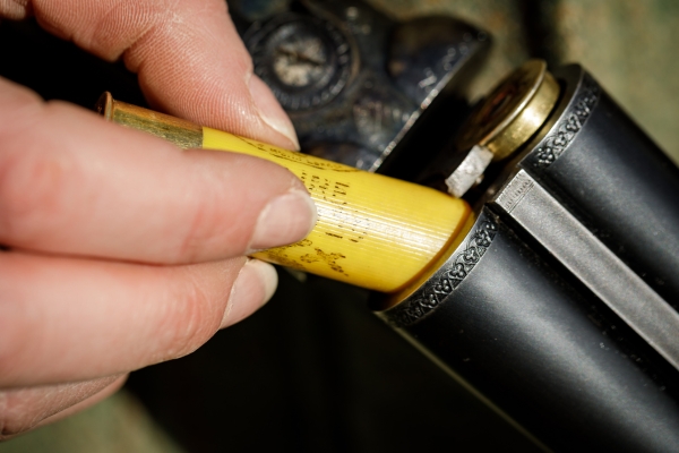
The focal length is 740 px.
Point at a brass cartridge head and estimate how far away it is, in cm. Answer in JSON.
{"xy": [151, 122], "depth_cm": 9.9}
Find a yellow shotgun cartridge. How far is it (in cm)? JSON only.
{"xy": [345, 205], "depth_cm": 10.5}
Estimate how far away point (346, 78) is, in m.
0.134
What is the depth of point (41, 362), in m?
0.091
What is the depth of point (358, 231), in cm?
10.5
